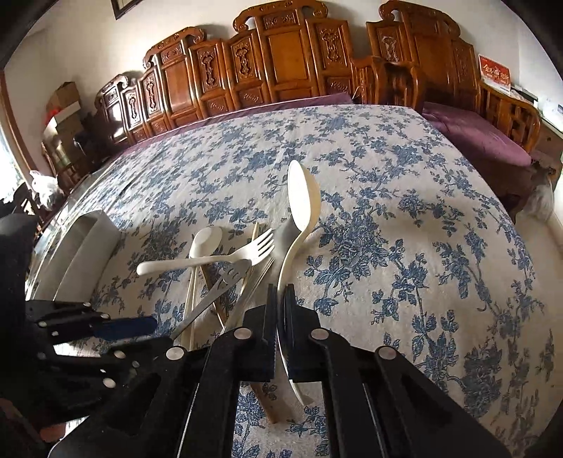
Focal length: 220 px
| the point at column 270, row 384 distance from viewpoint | 4.9 inches |
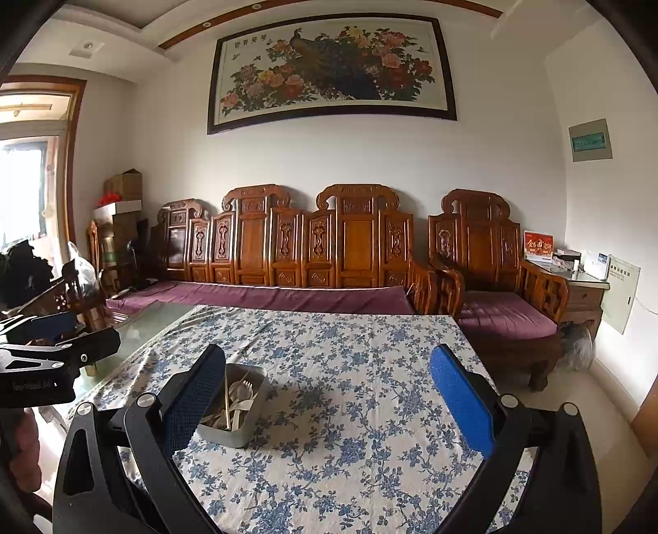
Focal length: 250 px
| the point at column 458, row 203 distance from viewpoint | 55.6 inches |
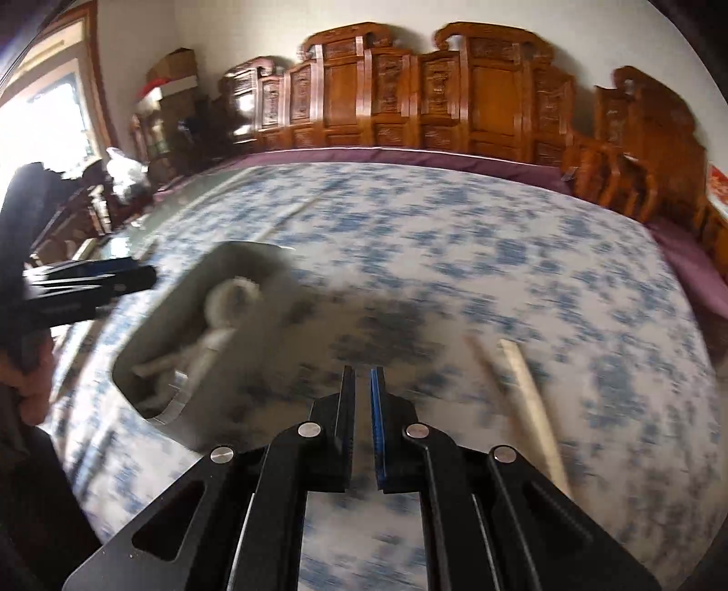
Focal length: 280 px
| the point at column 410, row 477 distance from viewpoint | 2.6 inches |
